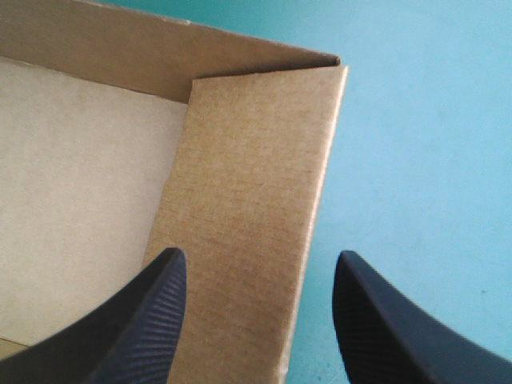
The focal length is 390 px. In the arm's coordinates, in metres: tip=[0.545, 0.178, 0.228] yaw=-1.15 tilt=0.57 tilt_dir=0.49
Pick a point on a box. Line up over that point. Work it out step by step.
Box: at (104, 84)
Where the gripper would land: (261, 272)
Gap right in the picture ≈ -0.109 m
Gap up in the picture ≈ 0.118 m
Picture right, in the arm's axes = (cos(yaw), sin(yaw)) = (cos(-1.15), sin(-1.15)) = (0.408, -0.913)
Picture up, in the arm's axes = (-sin(yaw), cos(yaw)) = (0.913, 0.408)
Move = gap right × picture right + gap up × picture up = -0.109 × (0.408, -0.913) + 0.118 × (0.913, 0.408) = (0.063, 0.148) m
Target = tip + move = (0.545, 0.178) + (0.063, 0.148) = (0.608, 0.326) m
Length of the move = √(0.063² + 0.148²) = 0.161 m
Lined up before moving (within 0.02 m)? 0.161 ≥ 0.02, so no
